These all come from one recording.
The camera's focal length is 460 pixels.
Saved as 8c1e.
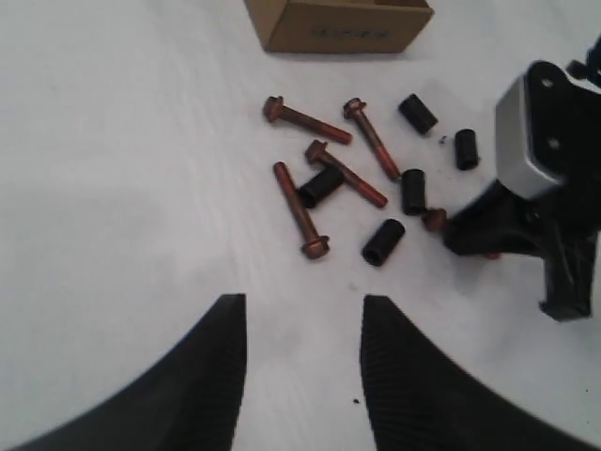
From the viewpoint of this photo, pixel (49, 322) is 243 mm away.
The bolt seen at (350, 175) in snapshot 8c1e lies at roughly 351 mm from the camera.
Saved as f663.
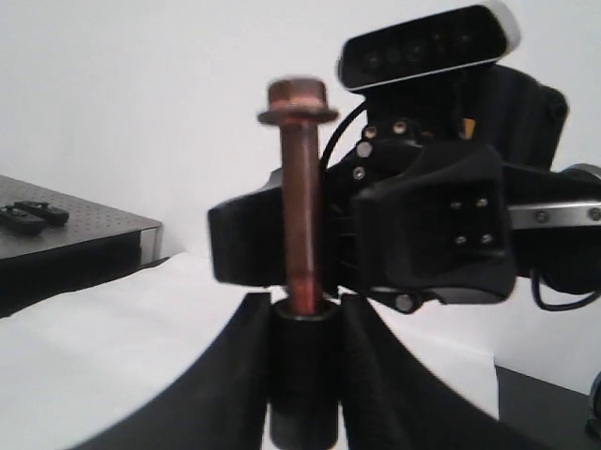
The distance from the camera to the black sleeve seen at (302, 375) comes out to 101 mm.
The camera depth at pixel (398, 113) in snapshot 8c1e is 435 mm.
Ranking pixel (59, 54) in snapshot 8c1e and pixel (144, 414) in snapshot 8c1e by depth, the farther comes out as pixel (59, 54) in snapshot 8c1e.
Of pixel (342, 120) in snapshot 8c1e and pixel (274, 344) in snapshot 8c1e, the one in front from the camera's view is pixel (274, 344) in snapshot 8c1e.
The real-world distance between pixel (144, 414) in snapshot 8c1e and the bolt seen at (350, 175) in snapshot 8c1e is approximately 296 mm.
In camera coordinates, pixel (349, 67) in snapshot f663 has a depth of 196 mm.
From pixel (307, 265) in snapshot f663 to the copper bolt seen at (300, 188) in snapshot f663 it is 18 mm.
